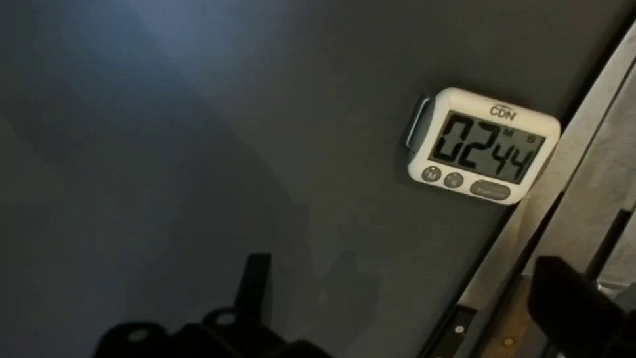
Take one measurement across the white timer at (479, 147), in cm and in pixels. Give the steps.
True size ~ 6.0 cm
Endpoints: (466, 194), (493, 99)
Size in the image = sqrt((493 - 466)**2 + (194 - 99)**2) = 99 px
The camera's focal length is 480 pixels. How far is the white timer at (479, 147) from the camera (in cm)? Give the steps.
Depth = focal length * true size / size in the image = 480 * 6.0 / 99 = 29.1 cm
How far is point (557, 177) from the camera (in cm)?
32.0
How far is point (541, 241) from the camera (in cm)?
34.5
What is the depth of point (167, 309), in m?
0.410
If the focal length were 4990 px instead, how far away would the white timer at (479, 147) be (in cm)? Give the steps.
Depth = focal length * true size / size in the image = 4990 * 6.0 / 99 = 302.4 cm
